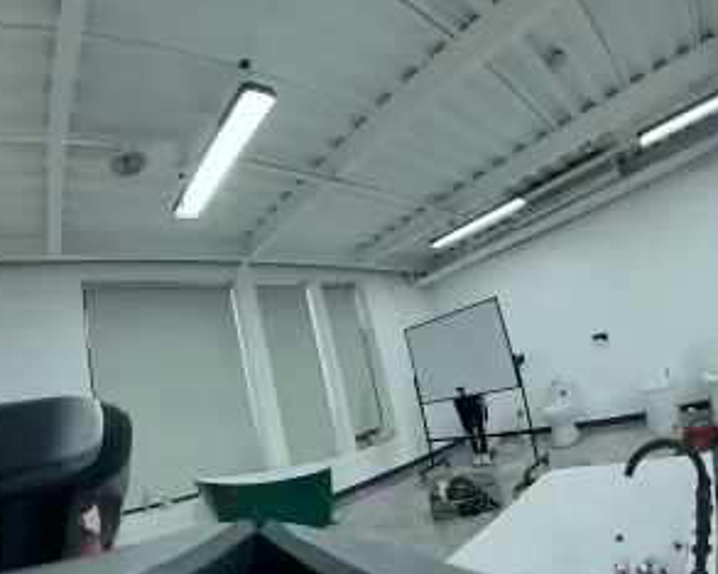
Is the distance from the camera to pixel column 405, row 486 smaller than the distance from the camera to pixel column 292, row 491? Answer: no
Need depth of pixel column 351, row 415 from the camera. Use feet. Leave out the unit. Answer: 15.4
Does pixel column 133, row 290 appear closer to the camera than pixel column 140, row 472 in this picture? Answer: no
